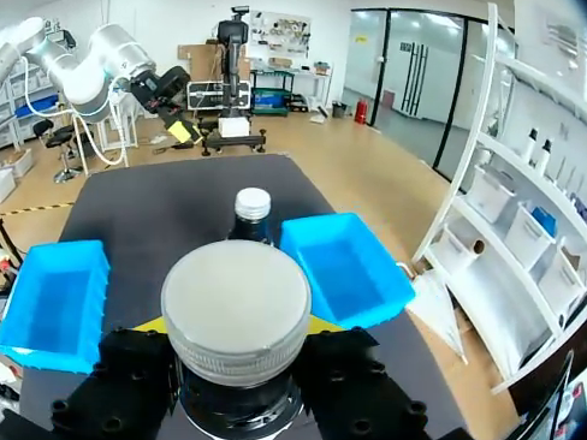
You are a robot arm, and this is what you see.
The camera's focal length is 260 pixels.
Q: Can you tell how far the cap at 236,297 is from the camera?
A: Around 0.070 m
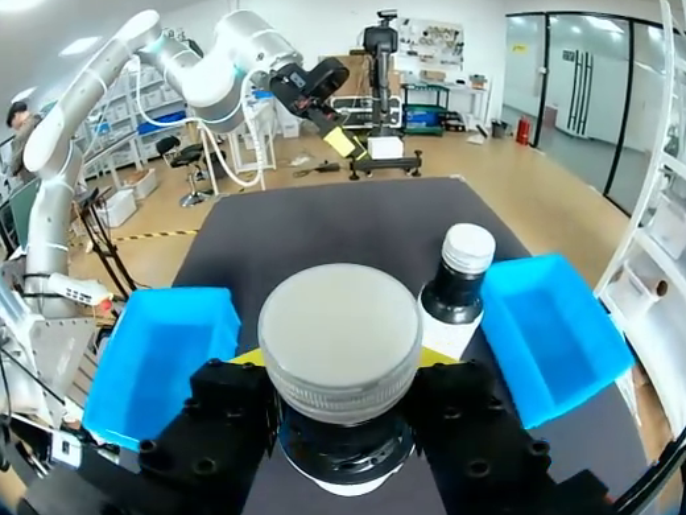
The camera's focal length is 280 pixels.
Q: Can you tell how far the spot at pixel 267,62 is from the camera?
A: Around 0.352 m
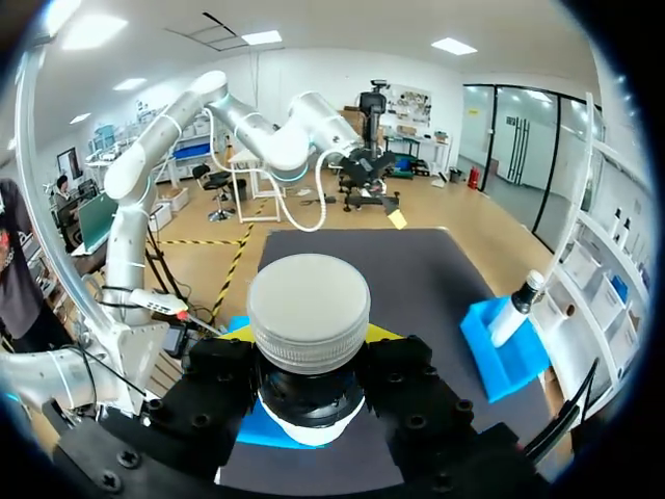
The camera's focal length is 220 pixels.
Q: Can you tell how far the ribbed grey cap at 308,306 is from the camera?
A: Around 0.074 m
